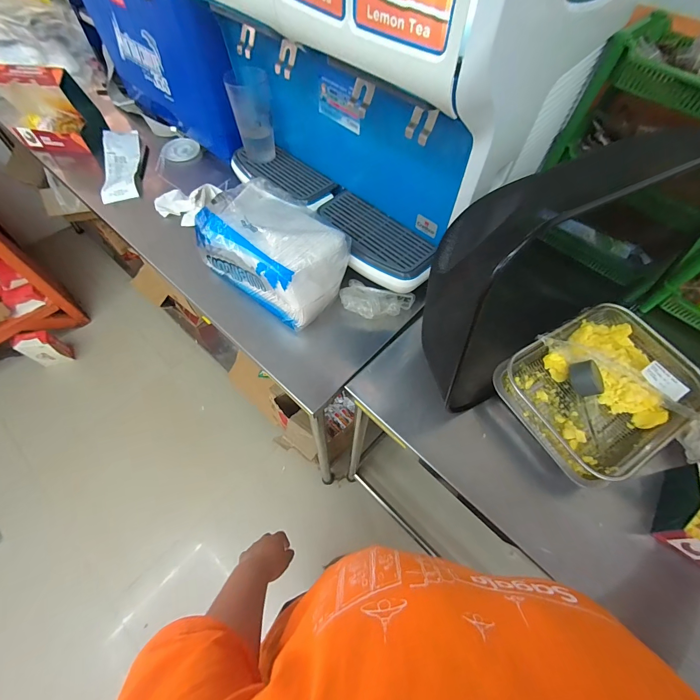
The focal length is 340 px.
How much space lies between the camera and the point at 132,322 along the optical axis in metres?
1.617

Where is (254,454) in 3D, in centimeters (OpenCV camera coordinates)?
(-39.5, 43.3, 142.8)

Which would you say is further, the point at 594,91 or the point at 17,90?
the point at 17,90

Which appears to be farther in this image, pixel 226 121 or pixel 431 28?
pixel 226 121

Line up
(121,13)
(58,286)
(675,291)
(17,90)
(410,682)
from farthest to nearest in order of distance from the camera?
(58,286), (17,90), (121,13), (675,291), (410,682)

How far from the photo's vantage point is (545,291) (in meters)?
0.798

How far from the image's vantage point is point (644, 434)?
1.735 feet

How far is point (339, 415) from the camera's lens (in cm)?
120.5

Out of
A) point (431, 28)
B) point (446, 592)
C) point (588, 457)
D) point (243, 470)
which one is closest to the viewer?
point (446, 592)

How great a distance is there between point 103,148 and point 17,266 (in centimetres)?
79.8

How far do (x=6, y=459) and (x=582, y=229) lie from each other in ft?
6.732

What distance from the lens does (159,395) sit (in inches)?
58.68

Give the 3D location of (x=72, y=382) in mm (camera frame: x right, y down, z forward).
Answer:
(-1197, 142, 1484)

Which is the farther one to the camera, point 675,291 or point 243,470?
point 243,470

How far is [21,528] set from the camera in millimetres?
1253

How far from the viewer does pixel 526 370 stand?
0.599m

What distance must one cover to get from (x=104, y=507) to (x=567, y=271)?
1721 mm

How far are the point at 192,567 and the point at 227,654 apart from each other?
1.246 m

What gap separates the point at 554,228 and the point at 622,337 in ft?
0.883

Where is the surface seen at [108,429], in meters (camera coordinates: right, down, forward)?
(-1.007, 0.331, 1.429)

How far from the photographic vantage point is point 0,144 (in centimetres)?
154.5

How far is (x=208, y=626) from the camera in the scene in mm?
345

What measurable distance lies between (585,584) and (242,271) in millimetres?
724
